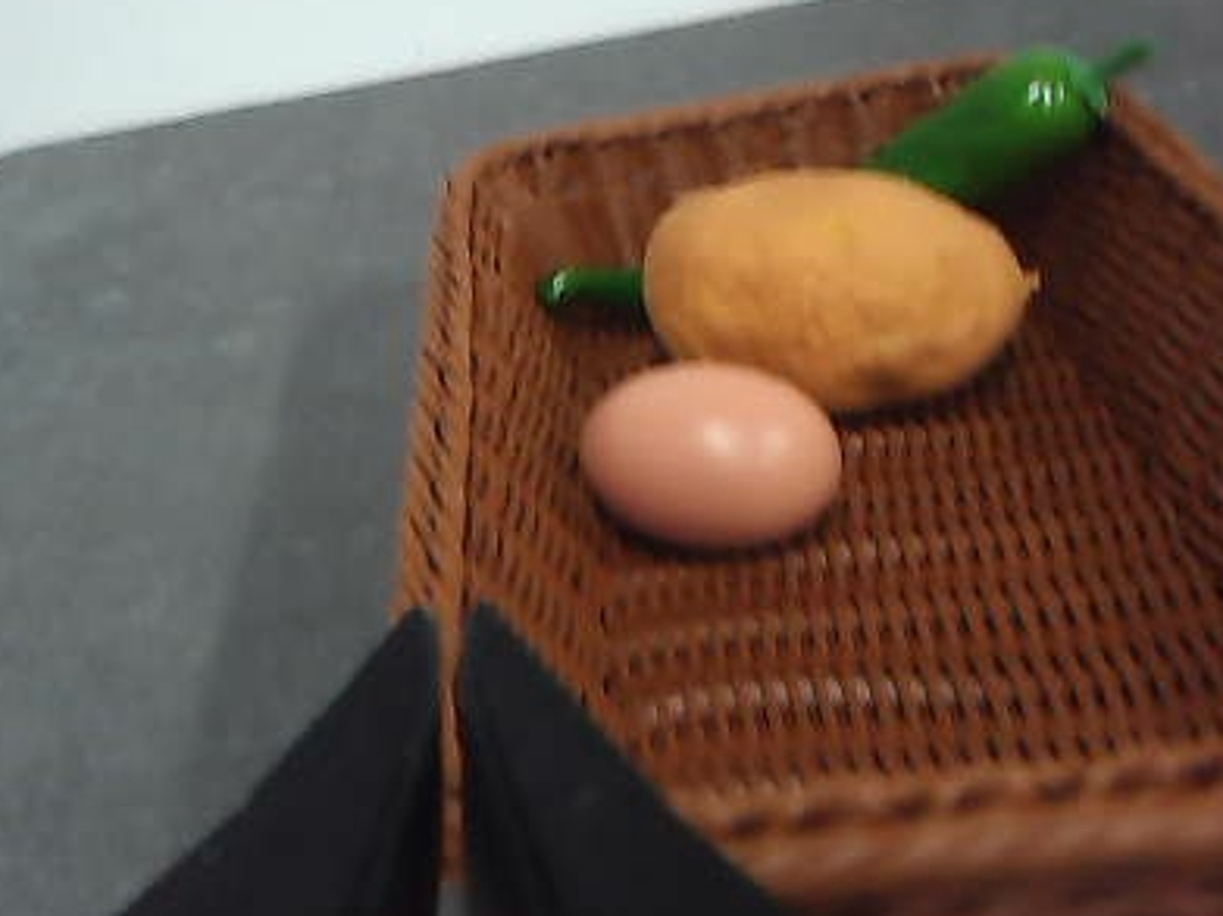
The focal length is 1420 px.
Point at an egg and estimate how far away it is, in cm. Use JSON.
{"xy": [702, 454], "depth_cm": 31.4}
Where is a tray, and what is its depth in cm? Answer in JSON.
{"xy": [1086, 673], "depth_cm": 28.3}
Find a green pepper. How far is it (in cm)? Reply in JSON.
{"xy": [1030, 110], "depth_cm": 38.1}
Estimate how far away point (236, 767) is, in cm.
31.7
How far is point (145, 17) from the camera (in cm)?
71.4
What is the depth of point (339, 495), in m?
0.41
